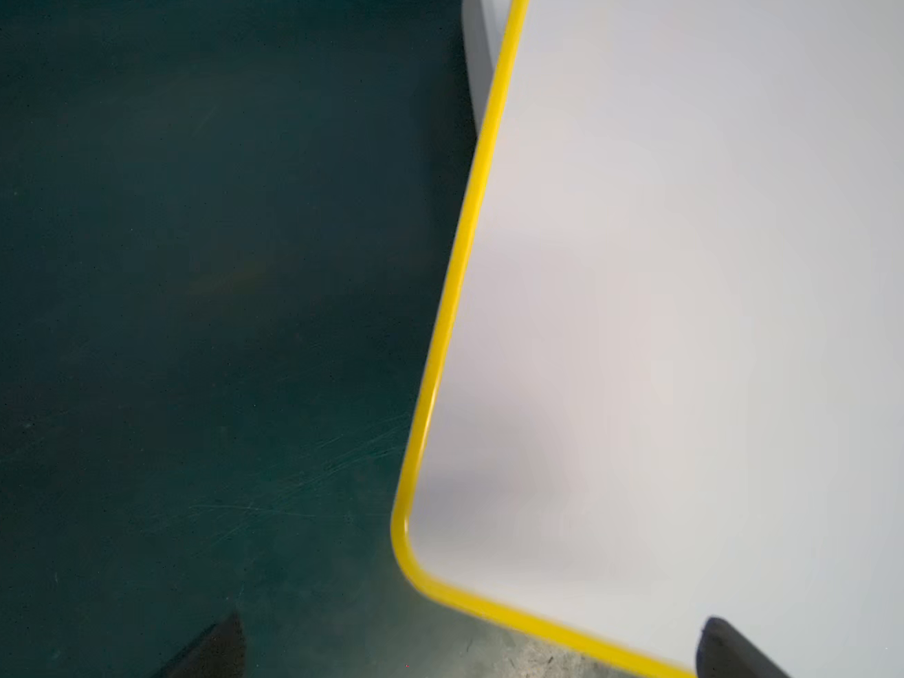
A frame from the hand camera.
In the photo, does the yellow-rimmed whiteboard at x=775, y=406 appear to the left of the hand? Answer yes or no.
Answer:
no
how far forward must the claw go to be level with the yellow-rimmed whiteboard
Answer:
It's 0.06 m.
